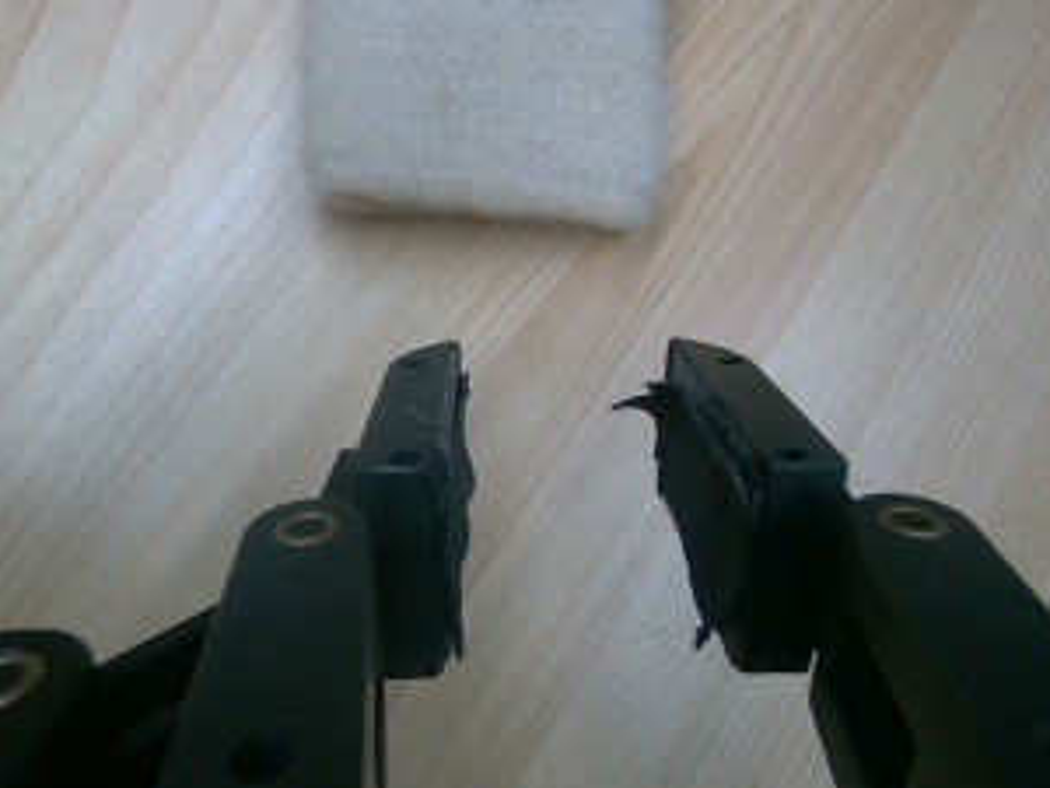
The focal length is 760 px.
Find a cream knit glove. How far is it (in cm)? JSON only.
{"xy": [484, 99], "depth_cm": 15.1}
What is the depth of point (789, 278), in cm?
17.4
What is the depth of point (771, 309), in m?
0.17
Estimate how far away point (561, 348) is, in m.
0.16
